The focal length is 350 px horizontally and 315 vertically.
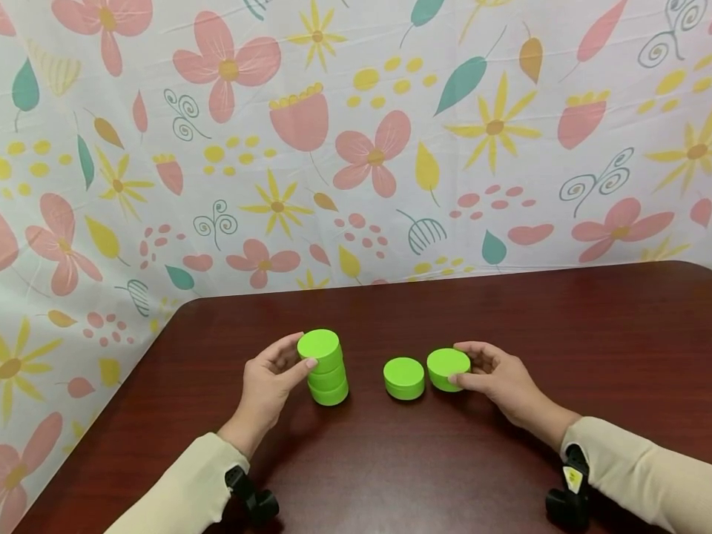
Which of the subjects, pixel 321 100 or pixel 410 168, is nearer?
pixel 321 100

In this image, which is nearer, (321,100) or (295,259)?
(321,100)

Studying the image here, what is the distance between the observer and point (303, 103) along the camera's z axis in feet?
1.659

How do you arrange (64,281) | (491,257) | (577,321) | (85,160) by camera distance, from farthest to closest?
(491,257) > (577,321) > (85,160) > (64,281)

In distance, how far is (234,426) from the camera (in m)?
0.372

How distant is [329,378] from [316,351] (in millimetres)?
55

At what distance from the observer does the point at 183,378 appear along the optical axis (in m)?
0.562

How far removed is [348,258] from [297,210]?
153 mm

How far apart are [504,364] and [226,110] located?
53.7 centimetres

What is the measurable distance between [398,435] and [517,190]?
0.444 metres

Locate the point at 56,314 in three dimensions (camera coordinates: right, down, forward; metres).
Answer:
(-0.373, 0.066, 0.408)

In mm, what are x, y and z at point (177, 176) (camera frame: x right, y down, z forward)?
(-316, -179, 599)

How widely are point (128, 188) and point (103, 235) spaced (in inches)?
5.07

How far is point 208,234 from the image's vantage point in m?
0.672

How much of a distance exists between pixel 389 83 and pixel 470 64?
105 millimetres

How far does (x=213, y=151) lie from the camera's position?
554 mm

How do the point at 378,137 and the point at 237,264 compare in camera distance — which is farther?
the point at 237,264

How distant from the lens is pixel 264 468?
0.428m

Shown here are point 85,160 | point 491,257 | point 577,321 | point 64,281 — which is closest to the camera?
point 64,281

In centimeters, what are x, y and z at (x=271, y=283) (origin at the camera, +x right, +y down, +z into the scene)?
(-18.4, 3.9, 74.7)

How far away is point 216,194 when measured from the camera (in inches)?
24.01

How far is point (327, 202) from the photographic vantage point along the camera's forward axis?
60.9 cm

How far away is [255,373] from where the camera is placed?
41.0cm
